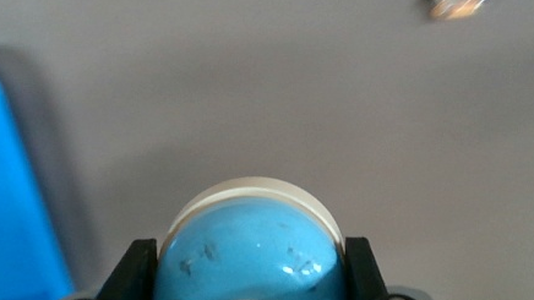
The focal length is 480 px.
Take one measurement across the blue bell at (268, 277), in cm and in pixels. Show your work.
Actual size ≈ 5.4 cm
Edges: (156, 277), (345, 277)
Size in pixels = 345 - 156 = 189 px
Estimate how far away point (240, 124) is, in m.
0.367
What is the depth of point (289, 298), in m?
0.123
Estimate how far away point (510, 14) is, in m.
0.345
